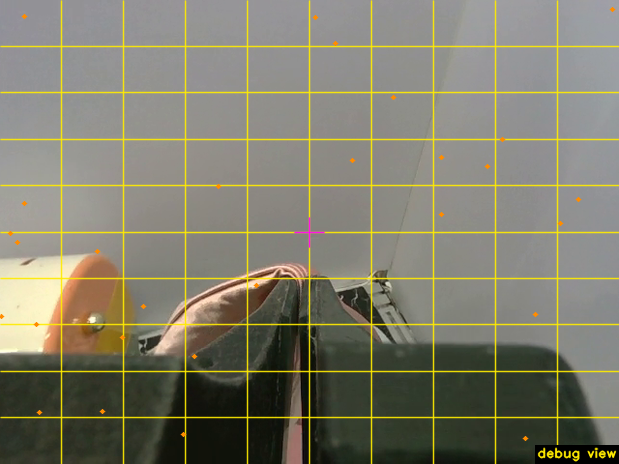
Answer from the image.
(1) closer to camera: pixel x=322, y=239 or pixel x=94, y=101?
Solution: Pixel x=94, y=101
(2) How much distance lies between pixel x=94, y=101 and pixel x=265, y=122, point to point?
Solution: 7.6 inches
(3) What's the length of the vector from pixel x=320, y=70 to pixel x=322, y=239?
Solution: 11.1 inches
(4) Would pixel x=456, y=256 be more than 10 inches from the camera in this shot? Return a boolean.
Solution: True
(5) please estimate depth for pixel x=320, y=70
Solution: 20.2 inches
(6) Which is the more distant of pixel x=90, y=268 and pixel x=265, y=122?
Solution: Pixel x=265, y=122
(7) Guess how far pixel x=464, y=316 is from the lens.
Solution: 23.3 inches
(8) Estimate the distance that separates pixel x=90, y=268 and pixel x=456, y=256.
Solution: 18.2 inches
